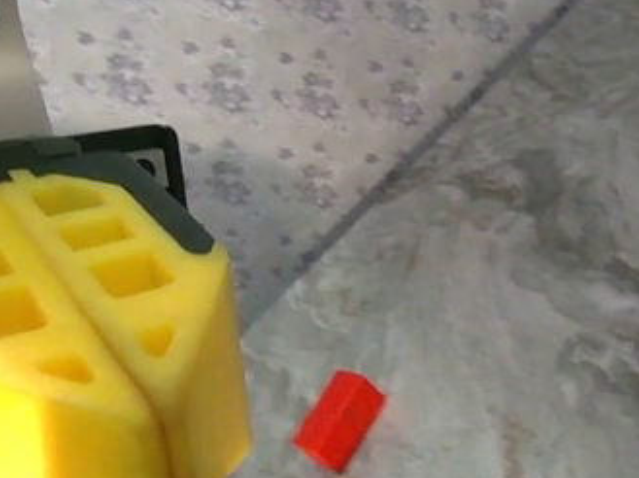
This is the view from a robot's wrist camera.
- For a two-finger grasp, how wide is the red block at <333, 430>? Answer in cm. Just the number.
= 3.7
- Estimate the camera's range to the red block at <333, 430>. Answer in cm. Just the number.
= 49.3
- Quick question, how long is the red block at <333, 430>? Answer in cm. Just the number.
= 6.1
